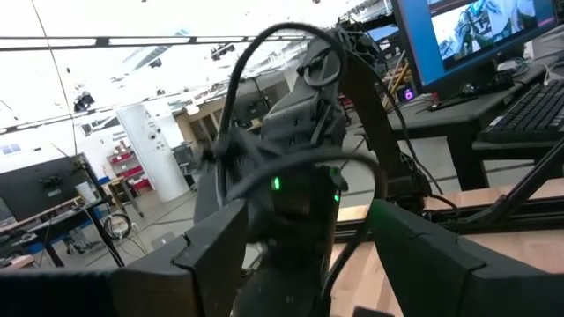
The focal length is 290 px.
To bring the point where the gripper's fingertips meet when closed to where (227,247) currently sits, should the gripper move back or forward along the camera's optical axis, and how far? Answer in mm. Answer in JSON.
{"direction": "back", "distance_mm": 30}

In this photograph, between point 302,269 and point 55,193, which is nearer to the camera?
point 302,269

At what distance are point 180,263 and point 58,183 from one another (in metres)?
3.210

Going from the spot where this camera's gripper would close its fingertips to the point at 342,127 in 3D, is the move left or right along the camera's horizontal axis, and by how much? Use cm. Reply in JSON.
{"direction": "right", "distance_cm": 4.4}

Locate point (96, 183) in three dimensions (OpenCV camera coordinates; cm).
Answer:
(-185.2, 22.2, 278.7)

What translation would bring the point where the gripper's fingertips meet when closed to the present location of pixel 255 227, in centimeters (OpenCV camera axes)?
(-2.9, 2.4, 7.6)

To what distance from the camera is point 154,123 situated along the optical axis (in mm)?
5308

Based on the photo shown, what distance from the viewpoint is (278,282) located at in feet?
0.671

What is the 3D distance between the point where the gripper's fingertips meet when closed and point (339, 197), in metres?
0.146

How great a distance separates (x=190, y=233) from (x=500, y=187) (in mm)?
745

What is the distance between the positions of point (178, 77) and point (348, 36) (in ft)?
17.852

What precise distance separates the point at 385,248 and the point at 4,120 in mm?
5281

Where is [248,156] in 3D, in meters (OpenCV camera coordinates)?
(-0.024, -0.003, 0.191)

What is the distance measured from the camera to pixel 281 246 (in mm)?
228

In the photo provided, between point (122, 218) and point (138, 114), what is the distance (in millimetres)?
2658

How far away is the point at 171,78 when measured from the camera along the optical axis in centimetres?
523.0

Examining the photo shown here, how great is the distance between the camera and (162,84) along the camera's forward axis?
5.175m

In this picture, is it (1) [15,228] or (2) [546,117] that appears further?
(1) [15,228]

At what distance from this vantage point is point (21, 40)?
2.170 m

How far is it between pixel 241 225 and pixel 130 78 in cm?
569.5

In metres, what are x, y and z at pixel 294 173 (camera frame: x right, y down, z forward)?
(0.007, 0.009, 0.204)

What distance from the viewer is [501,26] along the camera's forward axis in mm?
836

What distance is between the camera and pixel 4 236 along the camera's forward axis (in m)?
2.350

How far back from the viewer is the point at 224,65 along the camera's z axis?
558.6 cm

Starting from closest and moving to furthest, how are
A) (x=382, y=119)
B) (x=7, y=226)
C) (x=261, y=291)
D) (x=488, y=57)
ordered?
(x=261, y=291) < (x=382, y=119) < (x=488, y=57) < (x=7, y=226)

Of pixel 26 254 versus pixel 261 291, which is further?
pixel 26 254

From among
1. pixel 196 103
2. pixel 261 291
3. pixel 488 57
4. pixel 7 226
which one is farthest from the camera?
pixel 196 103
